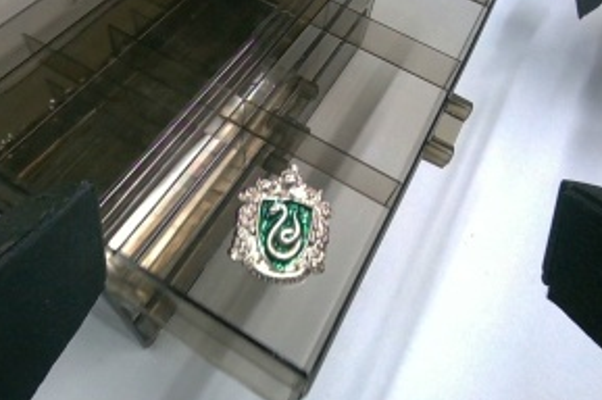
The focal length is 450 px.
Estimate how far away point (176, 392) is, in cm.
19.6
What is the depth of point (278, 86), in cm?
19.5
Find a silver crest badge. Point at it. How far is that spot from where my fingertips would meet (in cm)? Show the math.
Where the fingertips would meet: at (322, 194), depth ≈ 11.4 cm
Silver crest badge: at (282, 236), depth ≈ 15.0 cm
Ahead = object depth − fingertip depth = 15.0 − 11.4 = 3.6 cm
Right of the fingertips ≈ -1.0 cm
Down from the fingertips ≈ 1.6 cm
Straight-line distance = √(ahead² + right² + down²) = √(3.6² + (-1.0)² + 1.6²) = 4.1 cm
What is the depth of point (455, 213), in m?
0.258
